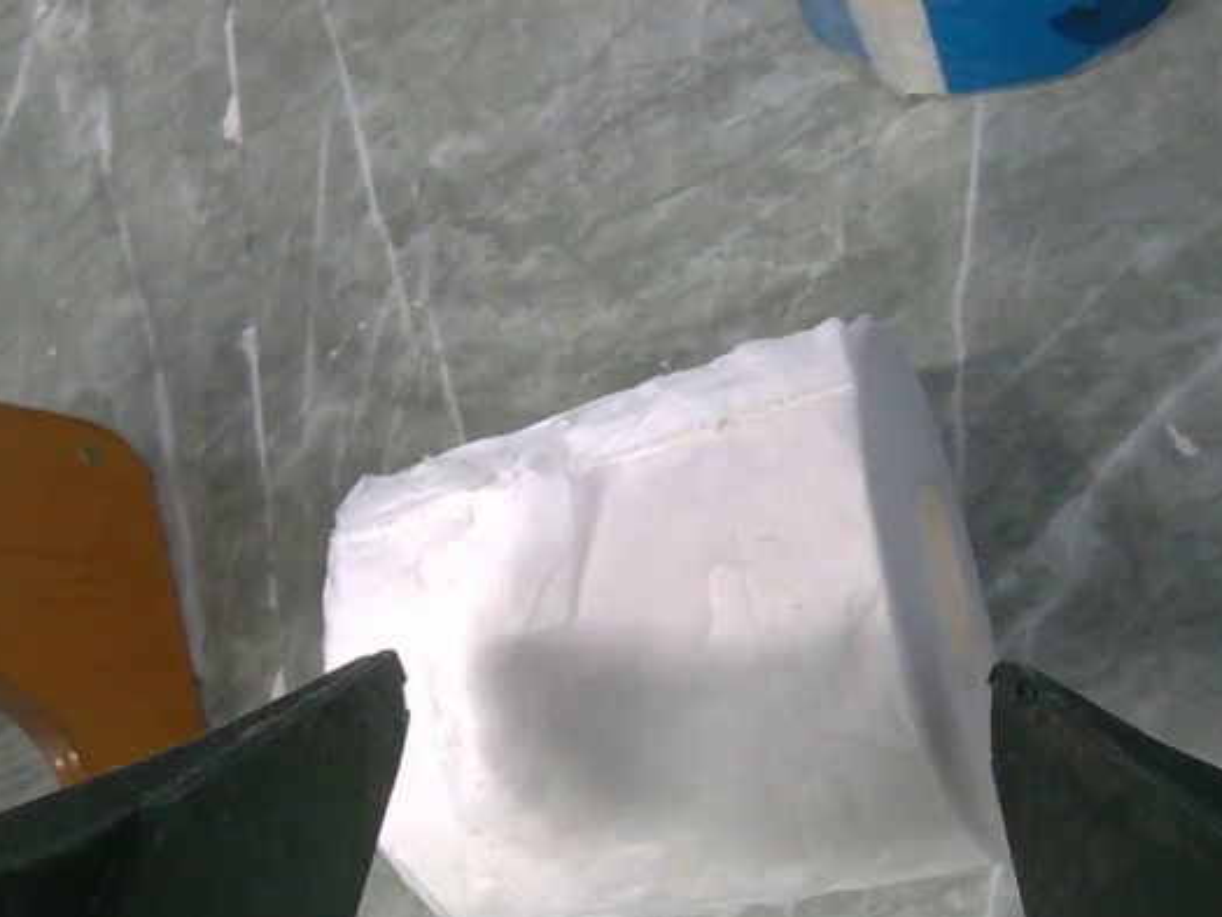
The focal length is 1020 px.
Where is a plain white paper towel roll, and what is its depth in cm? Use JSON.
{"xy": [654, 631], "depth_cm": 15.4}
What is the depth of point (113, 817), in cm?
8.6
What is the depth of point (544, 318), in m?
0.283
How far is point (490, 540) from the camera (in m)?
0.167
